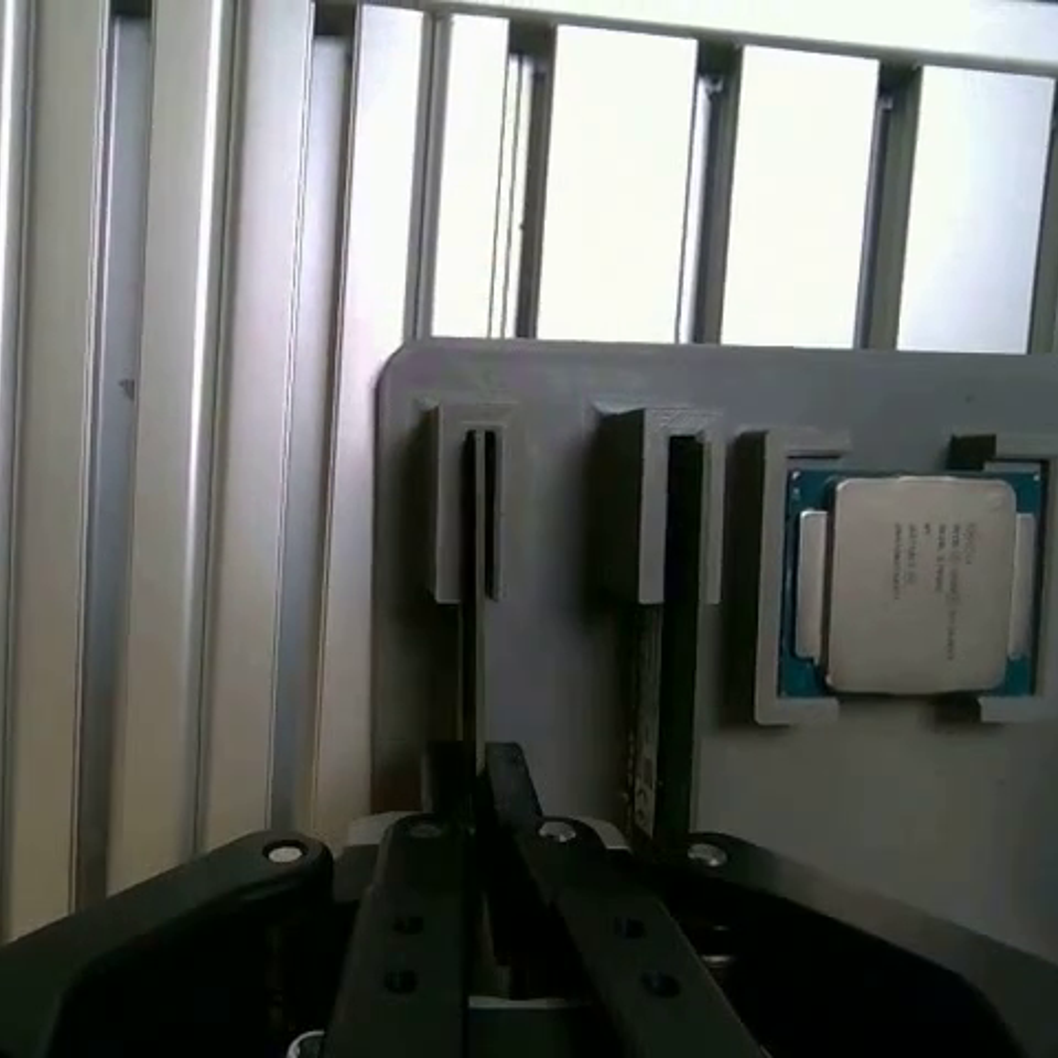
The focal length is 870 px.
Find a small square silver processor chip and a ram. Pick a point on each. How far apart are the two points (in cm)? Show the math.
Small square silver processor chip: pixel (913, 576), depth ≈ 16.6 cm
Ram: pixel (470, 640), depth ≈ 15.8 cm
Difference in the image plane ≈ 8.7 cm
Depth difference = 16.6 − 15.8 = 0.8 cm
Straight-line distance = √(difference in the image plane² + depth difference²) = √(8.7² + 0.8²) = 8.7 cm
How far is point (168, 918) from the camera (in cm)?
9.0
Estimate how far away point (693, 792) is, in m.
0.16
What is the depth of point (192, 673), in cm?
18.2
